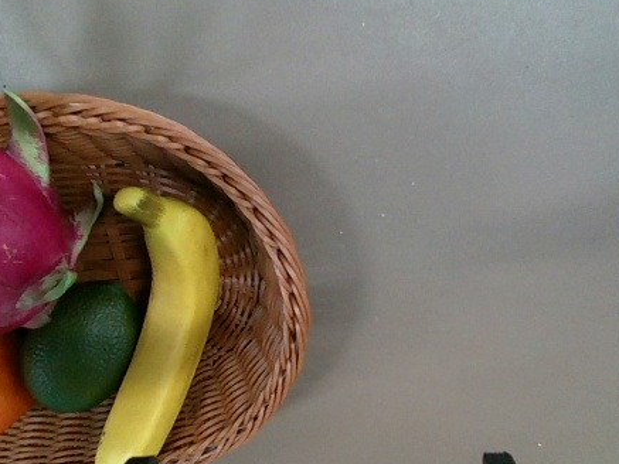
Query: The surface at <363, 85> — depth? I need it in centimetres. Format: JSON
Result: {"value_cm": 35.2}
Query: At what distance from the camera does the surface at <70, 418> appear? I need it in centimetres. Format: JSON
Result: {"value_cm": 39.2}
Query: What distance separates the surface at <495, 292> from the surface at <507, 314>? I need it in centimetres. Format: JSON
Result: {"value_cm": 2.1}
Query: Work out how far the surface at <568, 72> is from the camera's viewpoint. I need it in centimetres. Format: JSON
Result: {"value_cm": 34.4}
